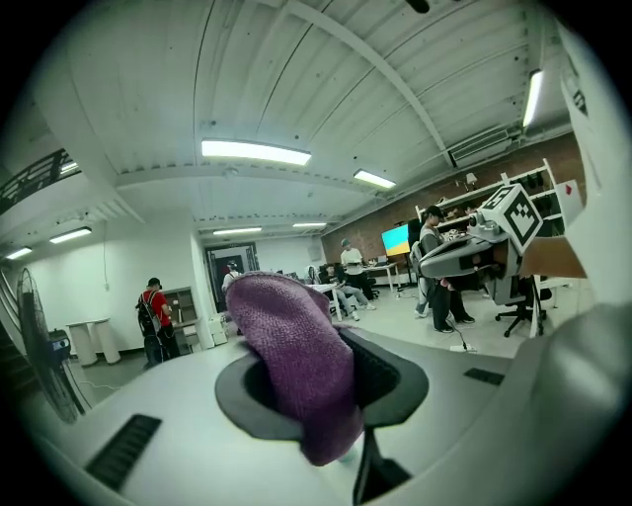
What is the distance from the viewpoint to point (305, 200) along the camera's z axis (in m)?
3.777

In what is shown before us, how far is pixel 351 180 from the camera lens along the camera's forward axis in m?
3.201

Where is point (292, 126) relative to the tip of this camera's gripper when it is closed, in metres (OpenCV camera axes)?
(-0.332, -1.647, 1.404)

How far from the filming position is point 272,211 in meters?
4.017

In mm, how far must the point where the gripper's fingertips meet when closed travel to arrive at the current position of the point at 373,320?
2869

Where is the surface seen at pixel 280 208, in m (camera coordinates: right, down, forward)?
(-1.033, -1.278, 3.913)

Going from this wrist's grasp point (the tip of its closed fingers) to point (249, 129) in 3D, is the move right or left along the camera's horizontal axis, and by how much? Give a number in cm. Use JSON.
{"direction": "left", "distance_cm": 83.6}

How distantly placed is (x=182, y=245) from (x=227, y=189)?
1416 mm

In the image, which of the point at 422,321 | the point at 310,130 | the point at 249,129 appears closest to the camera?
the point at 249,129

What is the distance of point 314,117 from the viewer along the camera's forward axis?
142.4cm

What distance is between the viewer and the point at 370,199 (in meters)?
4.593

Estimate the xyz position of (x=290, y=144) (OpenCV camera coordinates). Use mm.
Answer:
(-395, -1556, 1816)

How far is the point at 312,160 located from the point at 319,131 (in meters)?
0.608

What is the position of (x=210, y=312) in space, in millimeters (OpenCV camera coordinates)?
(-2693, 1451, 3120)

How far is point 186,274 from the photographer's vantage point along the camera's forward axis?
225.8 centimetres

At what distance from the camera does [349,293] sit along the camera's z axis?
328.1cm

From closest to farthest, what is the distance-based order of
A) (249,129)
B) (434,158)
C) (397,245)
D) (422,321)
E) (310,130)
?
(249,129) < (310,130) < (422,321) < (434,158) < (397,245)

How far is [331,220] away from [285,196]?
2.459 m

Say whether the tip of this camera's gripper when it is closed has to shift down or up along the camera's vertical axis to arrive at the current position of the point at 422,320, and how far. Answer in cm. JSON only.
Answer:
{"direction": "down", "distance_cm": 97.7}

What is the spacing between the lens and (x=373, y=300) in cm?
358.2

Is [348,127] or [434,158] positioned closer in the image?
[348,127]

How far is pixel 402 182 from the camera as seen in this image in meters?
3.653

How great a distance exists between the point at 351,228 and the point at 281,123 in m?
4.497

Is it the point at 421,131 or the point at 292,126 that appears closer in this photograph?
the point at 292,126

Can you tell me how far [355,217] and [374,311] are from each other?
3.459m

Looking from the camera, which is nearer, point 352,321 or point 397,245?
point 352,321

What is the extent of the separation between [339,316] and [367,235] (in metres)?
3.108
